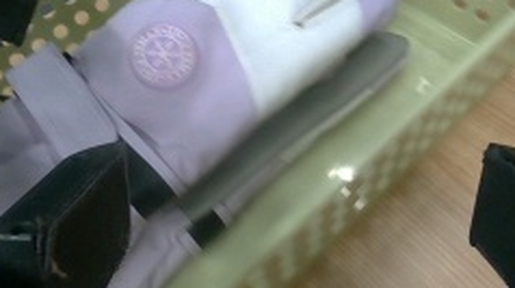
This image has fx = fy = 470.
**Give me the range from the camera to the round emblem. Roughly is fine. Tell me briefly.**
I'd say 21 cm.

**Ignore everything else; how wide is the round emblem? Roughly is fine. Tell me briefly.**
About 3 cm.

